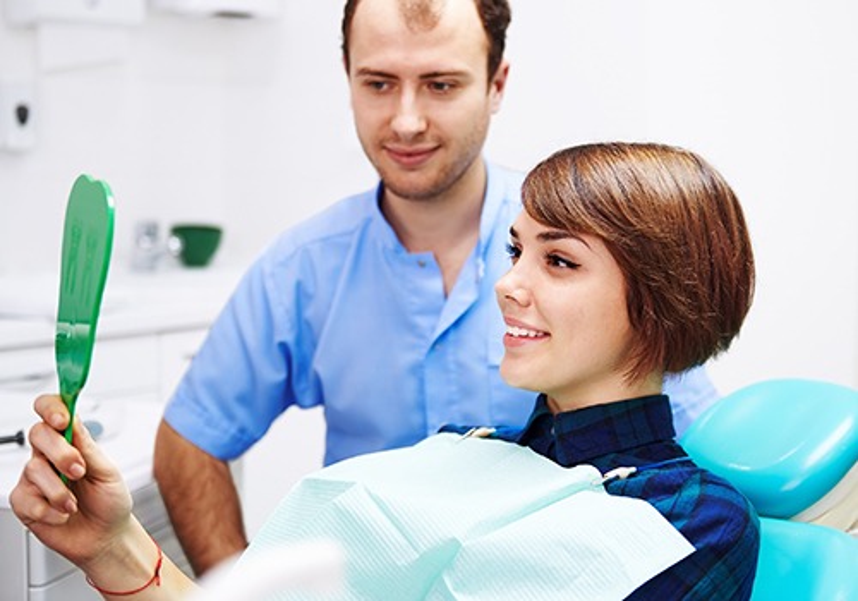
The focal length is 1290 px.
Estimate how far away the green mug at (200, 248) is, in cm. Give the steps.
Endpoints: (171, 234), (223, 234)
True size ≈ 13.9 cm
Apparent size = 223 - 171 = 52 px
Distance from the camera = focal length × true size / apparent size = 1290 × 13.9 / 52 = 344.8 cm
